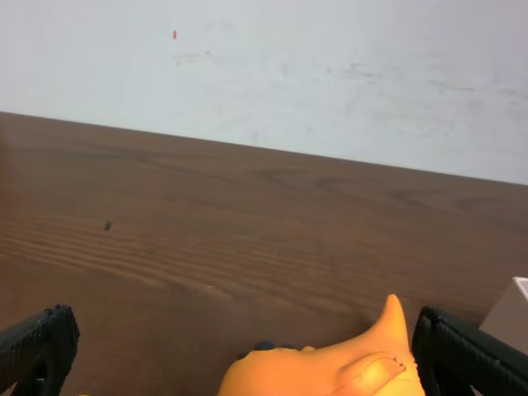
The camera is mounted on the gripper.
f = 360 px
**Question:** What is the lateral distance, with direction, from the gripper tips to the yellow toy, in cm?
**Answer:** right: 6.8

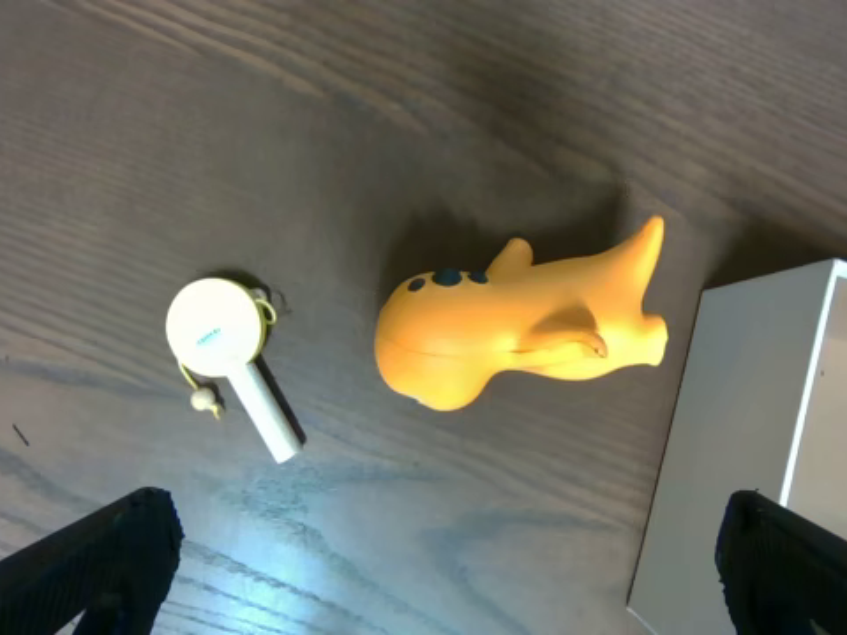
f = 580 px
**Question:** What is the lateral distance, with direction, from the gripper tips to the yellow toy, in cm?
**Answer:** right: 4.9

